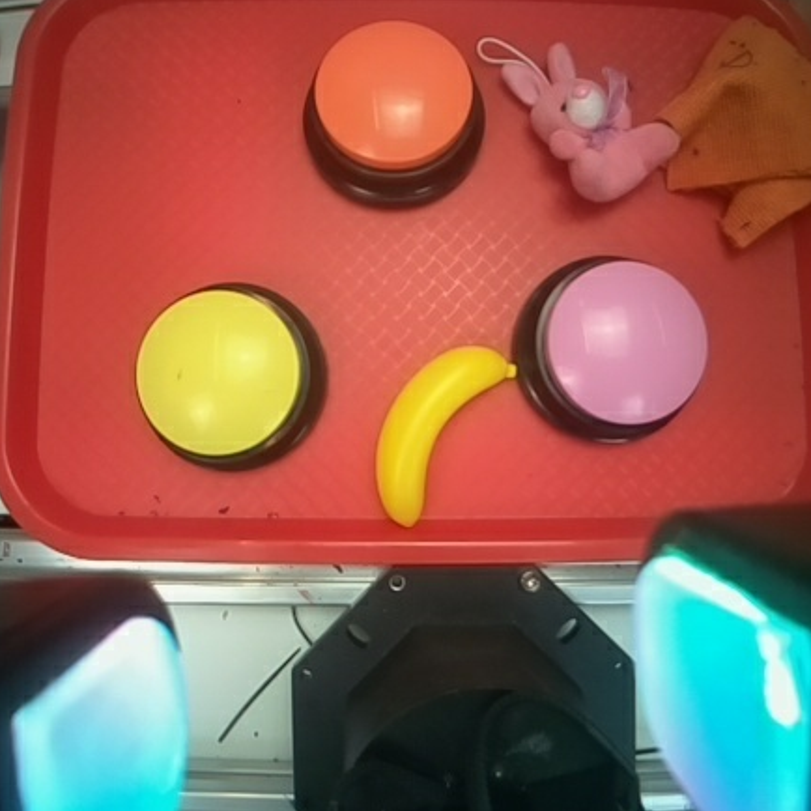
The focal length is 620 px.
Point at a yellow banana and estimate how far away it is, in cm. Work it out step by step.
Pixel: (426, 434)
Opposite edges: (379, 499), (483, 346)
Size in pixels = √((483 - 379)² + (499 - 346)²) = 185 px
Real size ≈ 8.5 cm
Distance from the camera = focal length × real size / size in pixels = 620 × 8.5 / 185 = 28.5 cm
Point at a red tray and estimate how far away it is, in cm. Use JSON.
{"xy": [128, 178], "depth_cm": 30.0}
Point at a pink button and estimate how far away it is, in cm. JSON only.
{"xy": [621, 342], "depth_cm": 26.2}
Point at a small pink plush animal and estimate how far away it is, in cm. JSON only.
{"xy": [583, 120], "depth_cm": 27.1}
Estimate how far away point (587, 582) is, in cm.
29.0
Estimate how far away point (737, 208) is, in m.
0.286
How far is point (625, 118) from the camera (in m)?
0.285
